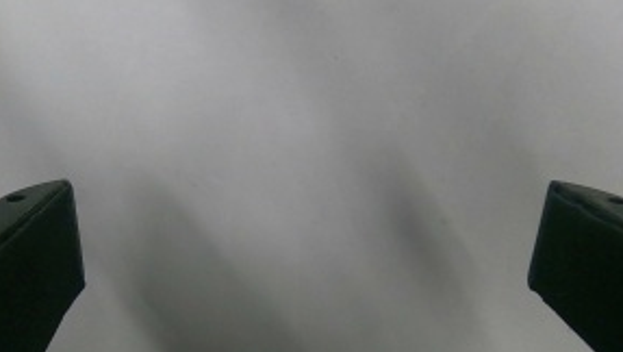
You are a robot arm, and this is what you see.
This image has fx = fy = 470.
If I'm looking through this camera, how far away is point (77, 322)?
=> about 11.1 cm
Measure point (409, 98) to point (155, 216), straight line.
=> about 6.8 cm
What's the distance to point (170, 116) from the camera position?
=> about 11.0 cm
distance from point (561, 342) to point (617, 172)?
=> about 4.7 cm
